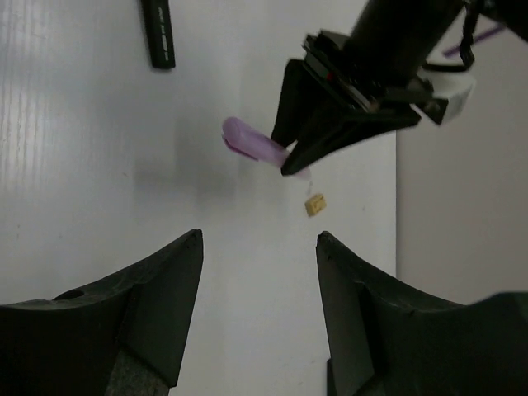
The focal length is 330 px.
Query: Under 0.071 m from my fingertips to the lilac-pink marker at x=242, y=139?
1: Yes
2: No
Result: 2
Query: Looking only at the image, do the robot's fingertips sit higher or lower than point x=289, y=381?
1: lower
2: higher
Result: 2
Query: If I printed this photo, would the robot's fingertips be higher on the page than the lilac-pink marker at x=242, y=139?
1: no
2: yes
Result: 1
